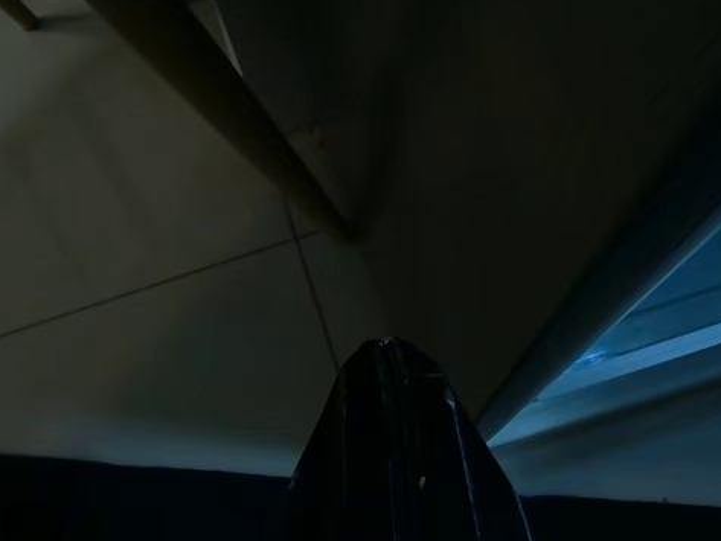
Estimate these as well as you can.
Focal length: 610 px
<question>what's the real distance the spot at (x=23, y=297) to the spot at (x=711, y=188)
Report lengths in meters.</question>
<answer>about 0.857 m</answer>
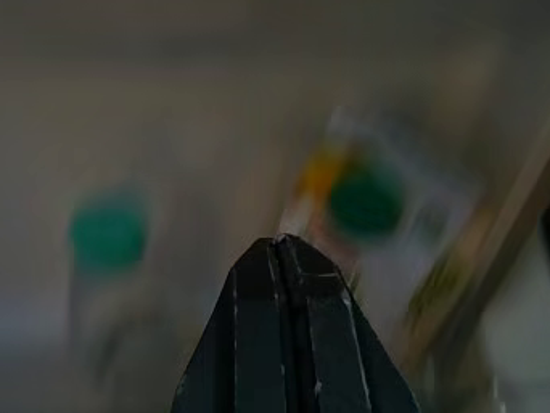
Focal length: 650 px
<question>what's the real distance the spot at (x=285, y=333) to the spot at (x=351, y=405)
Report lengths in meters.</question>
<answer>about 0.013 m</answer>
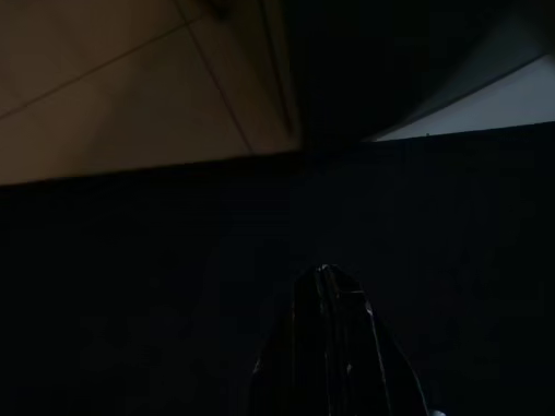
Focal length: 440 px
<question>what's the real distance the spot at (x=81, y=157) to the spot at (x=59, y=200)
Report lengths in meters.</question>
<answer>about 0.095 m</answer>
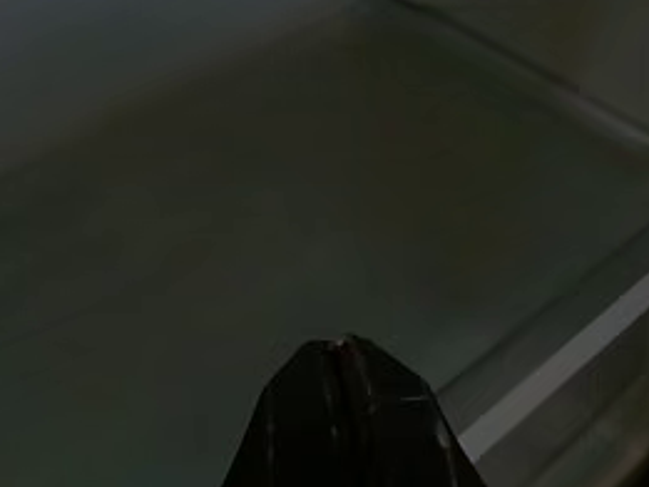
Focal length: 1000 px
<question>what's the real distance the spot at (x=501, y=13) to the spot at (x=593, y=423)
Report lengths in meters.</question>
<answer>about 0.239 m</answer>
